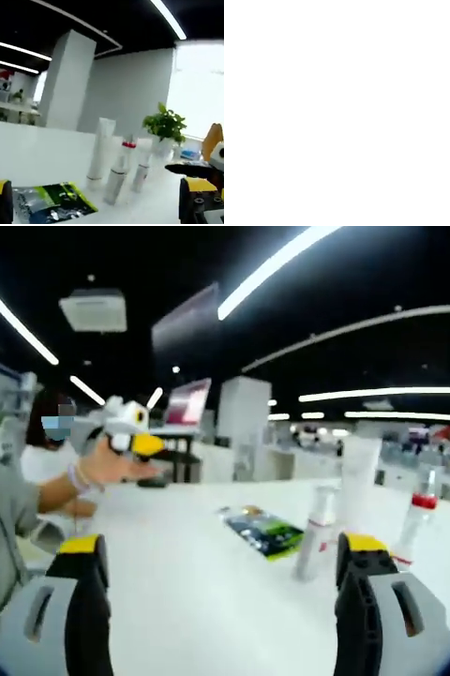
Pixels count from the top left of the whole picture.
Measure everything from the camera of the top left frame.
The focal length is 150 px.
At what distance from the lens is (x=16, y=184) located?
0.250m

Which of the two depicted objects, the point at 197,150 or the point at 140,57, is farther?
the point at 140,57

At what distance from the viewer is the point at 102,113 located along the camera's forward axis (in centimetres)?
353.2

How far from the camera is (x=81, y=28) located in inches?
109.61

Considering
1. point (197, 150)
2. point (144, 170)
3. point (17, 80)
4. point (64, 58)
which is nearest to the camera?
point (144, 170)

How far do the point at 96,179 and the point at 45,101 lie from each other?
2826mm

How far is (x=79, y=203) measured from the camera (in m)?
0.267

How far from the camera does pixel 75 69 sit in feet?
9.492

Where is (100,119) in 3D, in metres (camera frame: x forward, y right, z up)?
(0.352, -0.026, -0.017)

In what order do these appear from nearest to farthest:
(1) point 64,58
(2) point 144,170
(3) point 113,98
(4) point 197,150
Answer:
1. (2) point 144,170
2. (4) point 197,150
3. (1) point 64,58
4. (3) point 113,98

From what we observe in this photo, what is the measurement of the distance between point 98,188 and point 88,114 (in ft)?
11.694

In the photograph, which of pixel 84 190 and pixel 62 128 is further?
pixel 62 128

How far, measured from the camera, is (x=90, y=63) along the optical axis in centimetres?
310.9

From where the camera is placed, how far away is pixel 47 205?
0.224 metres

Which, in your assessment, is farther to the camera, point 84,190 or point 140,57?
point 140,57

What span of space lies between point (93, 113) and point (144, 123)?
103.81 inches

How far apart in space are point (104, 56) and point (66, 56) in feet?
4.592

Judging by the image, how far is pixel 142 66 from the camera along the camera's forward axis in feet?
9.769

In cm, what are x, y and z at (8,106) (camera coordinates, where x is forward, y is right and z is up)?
(212.8, -174.6, 9.5)

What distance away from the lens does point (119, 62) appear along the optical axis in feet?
11.304

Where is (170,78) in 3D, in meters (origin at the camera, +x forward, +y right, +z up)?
(2.524, 1.064, 0.597)

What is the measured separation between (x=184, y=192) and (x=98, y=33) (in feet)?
10.371

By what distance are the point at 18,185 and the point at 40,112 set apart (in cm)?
294.7
